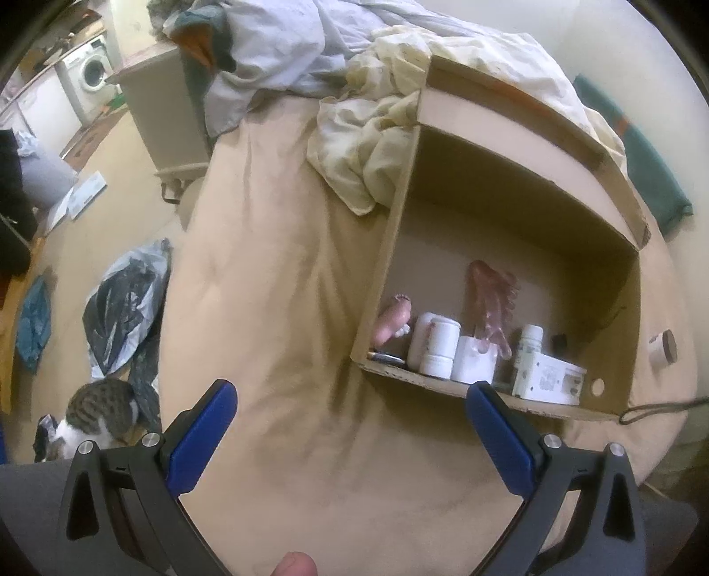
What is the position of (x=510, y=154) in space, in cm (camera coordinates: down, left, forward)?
(-12.2, -13.2, 17.5)

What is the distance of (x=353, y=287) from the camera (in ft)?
0.846

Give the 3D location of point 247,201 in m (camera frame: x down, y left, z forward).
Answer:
(-0.115, 0.119, 0.283)

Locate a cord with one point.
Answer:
[656,406]

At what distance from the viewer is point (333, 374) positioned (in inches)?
8.83

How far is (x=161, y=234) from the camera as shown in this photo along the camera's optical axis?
2.537 feet

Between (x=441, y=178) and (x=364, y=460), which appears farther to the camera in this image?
(x=441, y=178)

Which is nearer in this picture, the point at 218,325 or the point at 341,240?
the point at 218,325

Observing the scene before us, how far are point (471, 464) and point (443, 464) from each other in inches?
1.18

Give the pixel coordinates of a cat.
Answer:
[95,421]

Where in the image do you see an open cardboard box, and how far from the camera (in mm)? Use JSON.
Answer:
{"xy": [501, 231], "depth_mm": 270}

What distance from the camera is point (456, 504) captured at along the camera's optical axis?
18.9 centimetres

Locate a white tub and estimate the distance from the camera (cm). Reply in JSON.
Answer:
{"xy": [473, 363], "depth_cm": 22.3}

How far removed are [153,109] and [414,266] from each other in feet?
2.648

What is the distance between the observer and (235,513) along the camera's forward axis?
166 millimetres

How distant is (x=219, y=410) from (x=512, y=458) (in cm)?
10.4

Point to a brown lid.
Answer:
(670, 345)

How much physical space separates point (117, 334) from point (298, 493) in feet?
2.035

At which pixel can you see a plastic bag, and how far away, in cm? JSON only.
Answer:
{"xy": [126, 306], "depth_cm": 51.8}

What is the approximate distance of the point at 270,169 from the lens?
0.306 metres

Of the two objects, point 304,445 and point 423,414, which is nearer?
point 304,445

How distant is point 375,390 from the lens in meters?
0.224

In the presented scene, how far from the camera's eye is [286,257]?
261 mm
